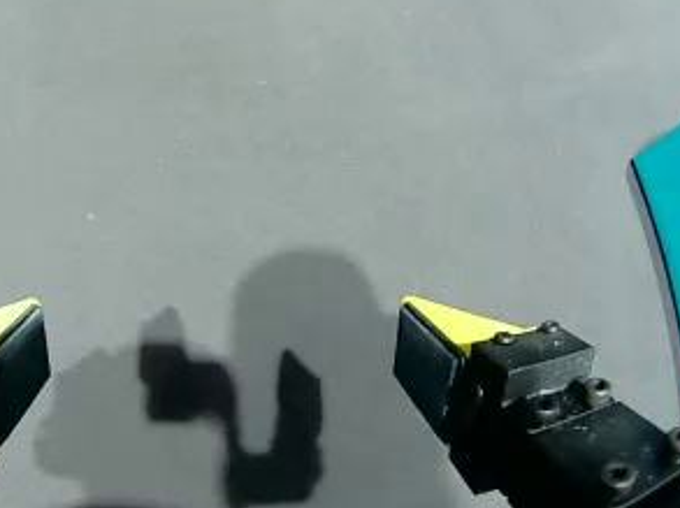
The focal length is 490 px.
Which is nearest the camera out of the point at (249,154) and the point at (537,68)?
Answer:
the point at (249,154)
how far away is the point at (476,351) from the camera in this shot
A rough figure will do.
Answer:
~9cm
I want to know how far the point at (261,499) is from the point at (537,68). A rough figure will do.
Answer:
~32cm
